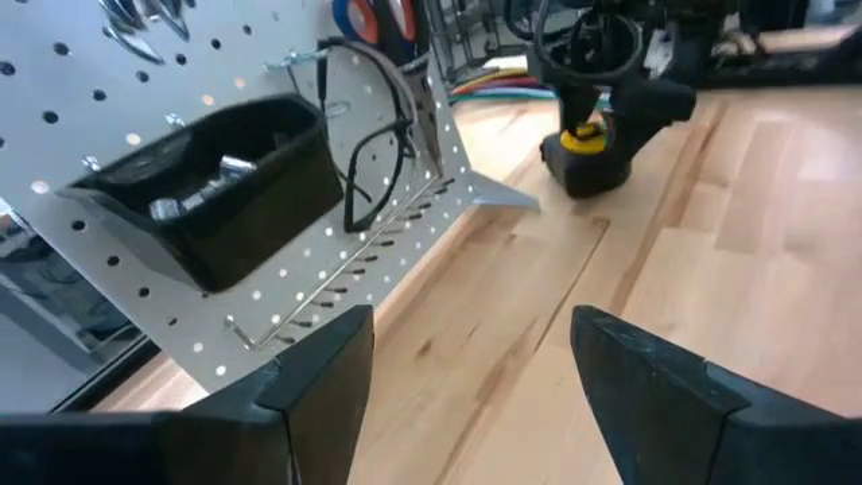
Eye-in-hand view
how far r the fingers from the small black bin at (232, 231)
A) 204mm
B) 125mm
B
